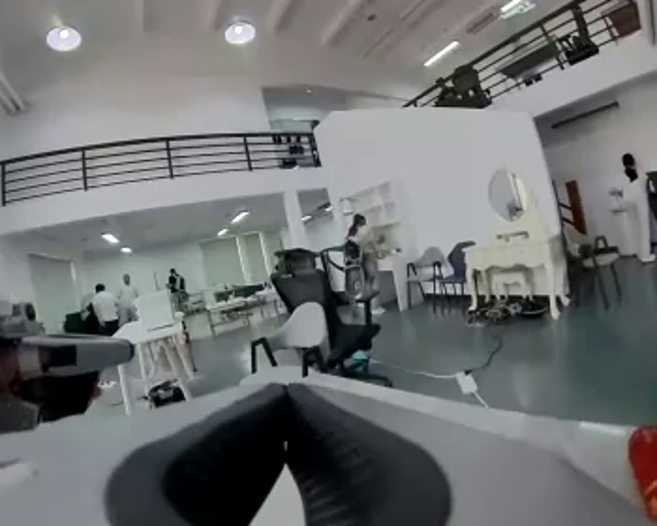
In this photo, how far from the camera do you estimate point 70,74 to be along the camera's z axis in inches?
130.49

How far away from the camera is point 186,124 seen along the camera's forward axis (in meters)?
4.591

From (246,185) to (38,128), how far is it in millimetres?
4087

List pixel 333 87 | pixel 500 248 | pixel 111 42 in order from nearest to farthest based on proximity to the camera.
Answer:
pixel 500 248, pixel 111 42, pixel 333 87

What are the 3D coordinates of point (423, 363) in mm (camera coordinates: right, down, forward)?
(823, 861, 2367)

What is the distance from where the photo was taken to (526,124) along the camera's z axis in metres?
2.692

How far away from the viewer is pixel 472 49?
657.2cm

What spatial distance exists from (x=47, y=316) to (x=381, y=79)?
409.94 inches

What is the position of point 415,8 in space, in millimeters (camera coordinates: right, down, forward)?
(2288, -5936, 5219)

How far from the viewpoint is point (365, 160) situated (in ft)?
15.805

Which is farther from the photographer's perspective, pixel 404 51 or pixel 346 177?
pixel 404 51

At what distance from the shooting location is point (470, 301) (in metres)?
3.777

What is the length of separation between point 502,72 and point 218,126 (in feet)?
17.447

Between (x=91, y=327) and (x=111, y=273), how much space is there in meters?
1.520

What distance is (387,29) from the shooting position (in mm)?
6006

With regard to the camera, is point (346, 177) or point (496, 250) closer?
point (496, 250)

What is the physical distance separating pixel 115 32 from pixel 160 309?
5.832 metres

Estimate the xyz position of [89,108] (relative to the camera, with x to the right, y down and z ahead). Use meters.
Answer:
(-4.273, -2.808, 3.590)

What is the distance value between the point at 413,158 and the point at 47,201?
5.800 meters

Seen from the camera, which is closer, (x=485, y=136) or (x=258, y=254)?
(x=485, y=136)

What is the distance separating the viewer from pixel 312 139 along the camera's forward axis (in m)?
6.094

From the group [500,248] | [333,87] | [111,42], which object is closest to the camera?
[500,248]

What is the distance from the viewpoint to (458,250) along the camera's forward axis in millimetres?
3667
